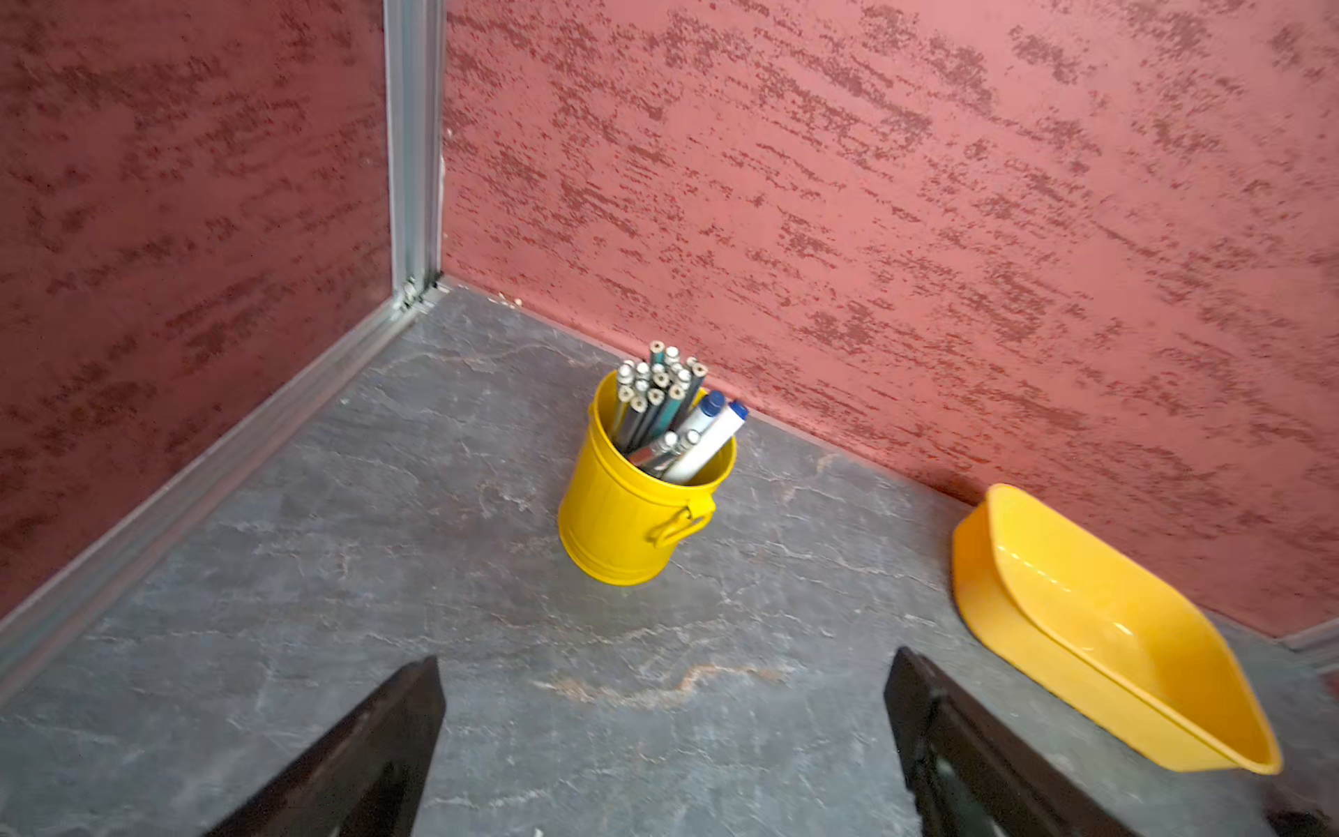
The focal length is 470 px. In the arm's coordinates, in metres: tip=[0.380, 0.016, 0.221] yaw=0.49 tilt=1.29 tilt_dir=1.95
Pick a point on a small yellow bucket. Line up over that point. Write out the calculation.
Small yellow bucket: at (638, 501)
Going straight down, the gripper lands at: (506, 832)
Offset right in the image ≈ 0.031 m
Offset up in the image ≈ 0.131 m
Image right, in the arm's axes = (cos(yaw), sin(yaw)) = (cos(0.49), sin(0.49)) = (0.882, 0.471)
Image up, in the arm's axes = (-sin(yaw), cos(yaw)) = (-0.471, 0.882)
Move = offset right * image right + offset up * image up = 0.031 * (0.882, 0.471) + 0.131 * (-0.471, 0.882) = (-0.034, 0.130) m
New position = tip + move = (0.380, 0.016) + (-0.034, 0.130) = (0.346, 0.146) m
Distance to move = sqrt((-0.034)^2 + 0.130^2) = 0.134 m
Lined up already (within 0.02 m)? 0.134 >= 0.02, so no
